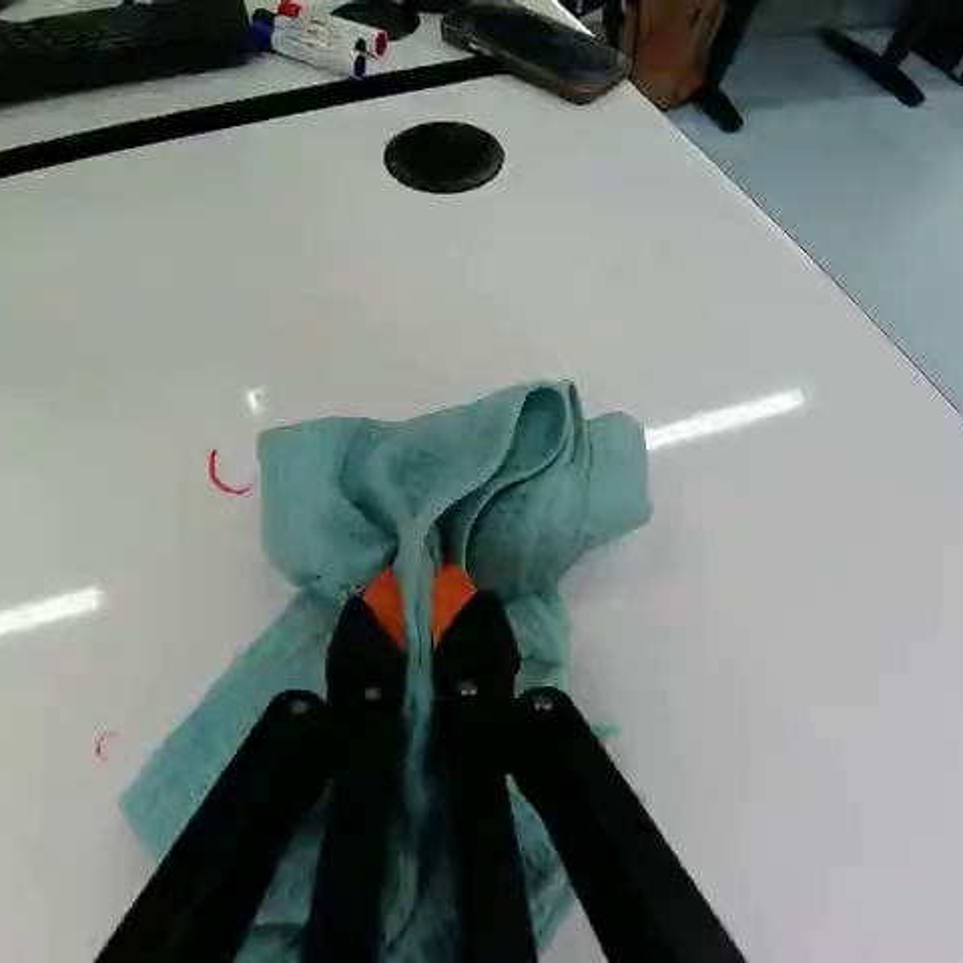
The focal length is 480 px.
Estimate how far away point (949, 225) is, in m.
1.52
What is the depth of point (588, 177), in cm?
35.0
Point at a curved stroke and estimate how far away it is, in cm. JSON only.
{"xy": [221, 484], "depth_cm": 24.2}
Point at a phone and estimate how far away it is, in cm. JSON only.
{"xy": [534, 49], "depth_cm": 40.4}
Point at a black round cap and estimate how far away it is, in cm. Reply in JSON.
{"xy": [442, 157], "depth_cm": 35.9}
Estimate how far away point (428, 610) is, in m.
0.14
